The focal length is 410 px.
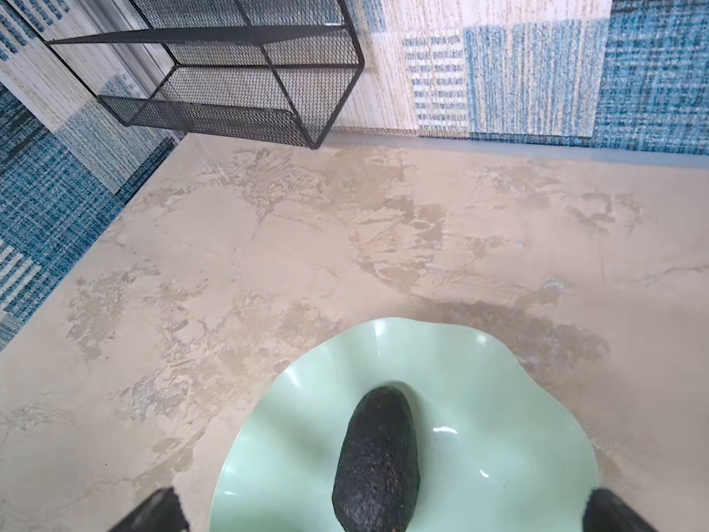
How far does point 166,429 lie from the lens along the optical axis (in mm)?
386

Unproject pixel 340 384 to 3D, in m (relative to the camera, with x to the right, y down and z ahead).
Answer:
(-0.009, 0.083, 0.305)

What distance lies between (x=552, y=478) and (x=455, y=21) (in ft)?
1.278

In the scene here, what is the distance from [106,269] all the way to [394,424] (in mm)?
461

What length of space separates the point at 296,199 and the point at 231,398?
0.776 feet

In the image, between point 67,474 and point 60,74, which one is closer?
point 67,474

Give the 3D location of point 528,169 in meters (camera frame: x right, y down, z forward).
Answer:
(0.180, -0.092, 0.417)

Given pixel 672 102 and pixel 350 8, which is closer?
pixel 672 102

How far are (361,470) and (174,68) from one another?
597 mm

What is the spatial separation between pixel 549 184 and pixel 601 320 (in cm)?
14.6

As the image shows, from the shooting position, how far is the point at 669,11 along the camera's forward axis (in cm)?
32.2

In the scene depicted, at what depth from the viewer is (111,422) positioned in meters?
0.411

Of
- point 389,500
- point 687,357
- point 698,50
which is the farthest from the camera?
point 698,50

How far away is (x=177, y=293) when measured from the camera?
0.487 m

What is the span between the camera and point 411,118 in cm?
52.1

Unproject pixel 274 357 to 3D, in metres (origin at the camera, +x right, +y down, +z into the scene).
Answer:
(-0.074, 0.082, 0.391)

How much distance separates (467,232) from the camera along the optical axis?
1.307 ft

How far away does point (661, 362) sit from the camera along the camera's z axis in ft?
0.900

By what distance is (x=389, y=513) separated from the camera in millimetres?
246

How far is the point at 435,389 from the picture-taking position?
290 mm

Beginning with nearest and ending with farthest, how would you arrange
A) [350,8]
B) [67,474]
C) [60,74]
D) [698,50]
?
[698,50]
[67,474]
[350,8]
[60,74]

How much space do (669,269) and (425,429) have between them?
22.7cm

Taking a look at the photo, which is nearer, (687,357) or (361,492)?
(361,492)
